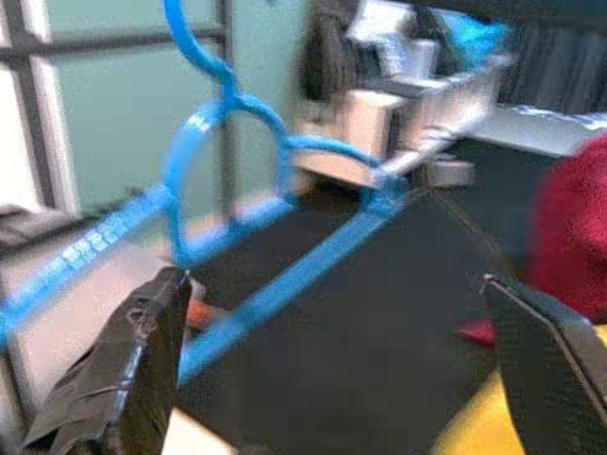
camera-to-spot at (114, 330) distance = 8.1 centimeters
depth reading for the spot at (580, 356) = 7.6 centimeters
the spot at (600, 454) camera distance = 6.8 centimeters
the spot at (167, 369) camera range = 8.7 centimeters
